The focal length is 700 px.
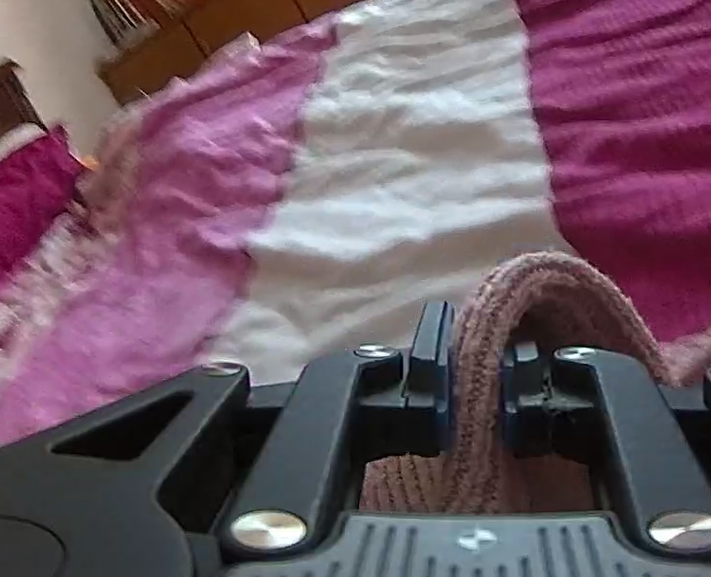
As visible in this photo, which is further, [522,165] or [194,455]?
[522,165]

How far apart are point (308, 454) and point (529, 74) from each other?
53.4 centimetres

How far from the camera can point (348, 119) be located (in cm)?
71.4

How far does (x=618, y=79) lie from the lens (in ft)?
1.483

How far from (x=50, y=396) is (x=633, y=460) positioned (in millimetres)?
657

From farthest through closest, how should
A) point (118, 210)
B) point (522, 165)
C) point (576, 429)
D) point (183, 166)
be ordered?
point (118, 210) → point (183, 166) → point (522, 165) → point (576, 429)

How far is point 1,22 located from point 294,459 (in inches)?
95.35

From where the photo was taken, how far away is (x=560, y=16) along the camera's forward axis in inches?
24.64

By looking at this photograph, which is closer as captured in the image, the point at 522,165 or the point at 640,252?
the point at 640,252

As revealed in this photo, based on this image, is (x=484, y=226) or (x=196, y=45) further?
(x=196, y=45)

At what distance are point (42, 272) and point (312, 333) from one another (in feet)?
2.838

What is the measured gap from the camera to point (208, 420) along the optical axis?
8.3cm

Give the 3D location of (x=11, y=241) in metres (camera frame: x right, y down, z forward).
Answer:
(-0.619, -0.057, 1.163)

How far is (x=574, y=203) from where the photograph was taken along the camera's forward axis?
0.344 meters

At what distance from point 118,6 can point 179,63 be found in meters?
0.452

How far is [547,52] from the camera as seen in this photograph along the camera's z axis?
56.4cm

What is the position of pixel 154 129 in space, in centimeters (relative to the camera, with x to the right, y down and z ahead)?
(-35.0, -25.8, 116.2)

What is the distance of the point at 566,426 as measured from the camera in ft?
0.310

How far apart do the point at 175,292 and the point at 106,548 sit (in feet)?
2.132

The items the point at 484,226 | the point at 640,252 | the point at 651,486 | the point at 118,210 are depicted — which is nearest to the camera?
the point at 651,486

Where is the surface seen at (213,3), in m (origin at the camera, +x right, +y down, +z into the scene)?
(-0.502, -0.929, 2.212)

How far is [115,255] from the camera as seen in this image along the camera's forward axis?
980 millimetres

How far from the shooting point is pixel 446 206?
46.3 cm
